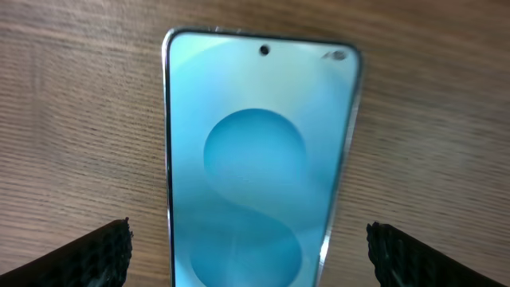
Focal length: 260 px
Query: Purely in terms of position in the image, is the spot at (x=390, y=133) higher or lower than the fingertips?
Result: Higher
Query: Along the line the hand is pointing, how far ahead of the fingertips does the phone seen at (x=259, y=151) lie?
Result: 2.0 centimeters
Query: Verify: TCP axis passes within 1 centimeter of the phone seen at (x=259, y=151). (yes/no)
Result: No
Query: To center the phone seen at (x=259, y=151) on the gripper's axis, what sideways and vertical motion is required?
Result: Right: 0.2 centimeters; up: 2.5 centimeters
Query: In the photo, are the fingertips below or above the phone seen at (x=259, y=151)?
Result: Below
